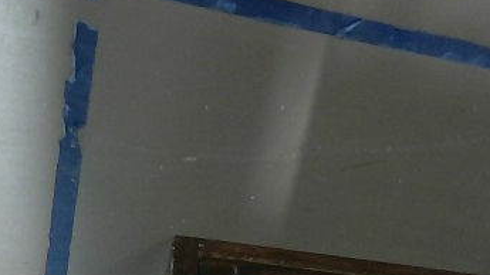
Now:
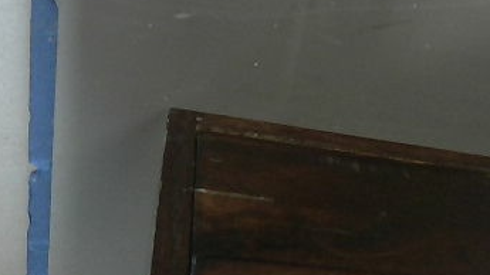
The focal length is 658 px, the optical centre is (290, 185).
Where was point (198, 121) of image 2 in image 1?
[200, 247]
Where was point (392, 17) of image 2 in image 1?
[370, 159]
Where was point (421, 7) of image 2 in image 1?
[394, 150]
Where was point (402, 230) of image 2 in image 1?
out of view
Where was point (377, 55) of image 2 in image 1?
[357, 189]
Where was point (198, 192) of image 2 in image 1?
out of view
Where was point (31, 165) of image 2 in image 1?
out of view
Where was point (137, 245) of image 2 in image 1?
out of view
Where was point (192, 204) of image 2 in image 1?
out of view
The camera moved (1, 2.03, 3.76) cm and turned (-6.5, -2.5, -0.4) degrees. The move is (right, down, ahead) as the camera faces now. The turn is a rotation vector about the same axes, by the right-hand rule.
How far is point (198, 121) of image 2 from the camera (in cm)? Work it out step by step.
Match in image 1: (200, 247)
Lens distortion: small
With the camera's turn undone = (200, 247) rotated by (6.5, 2.5, 0.4) degrees = (229, 172)
Shift in y = 172 - 121 = 51 px
Pixels from centre = 172 - 185 = -13 px
Depth = (focal length · move down - pixels from centre · move ahead) / shift = (658 · 2.03 - (-13) · 3.76) / 51 = (1335.74 - (-48.88)) / 51 = 1384.62 / 51 = 27.1 cm
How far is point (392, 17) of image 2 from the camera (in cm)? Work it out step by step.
Match in image 1: (370, 159)
Lens distortion: small
With the camera's turn undone = (370, 159) rotated by (6.5, 2.5, 0.4) degrees = (401, 84)
Shift in y = 84 - 17 = 67 px
Pixels from centre = 84 - 185 = -101 px
Depth = (focal length · move down - pixels from centre · move ahead) / shift = (658 · 2.03 - (-101) · 3.76) / 67 = (1335.74 - (-379.76)) / 67 = 1715.5 / 67 = 25.6 cm
